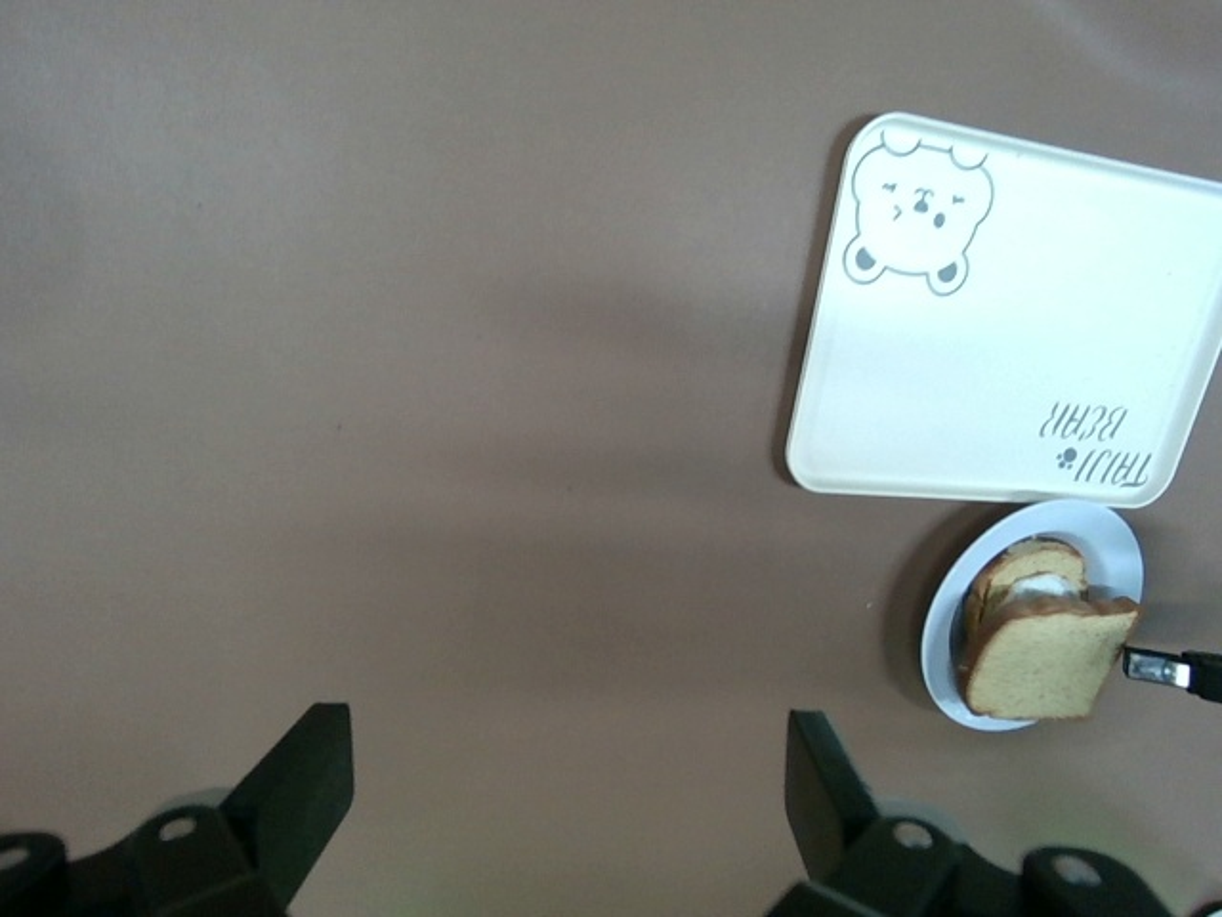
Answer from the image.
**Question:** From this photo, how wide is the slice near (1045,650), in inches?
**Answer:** about 4.6in

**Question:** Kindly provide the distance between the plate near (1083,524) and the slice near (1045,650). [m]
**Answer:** about 0.110m

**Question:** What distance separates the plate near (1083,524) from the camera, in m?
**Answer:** about 0.610m

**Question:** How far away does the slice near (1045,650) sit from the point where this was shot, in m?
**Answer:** about 0.591m

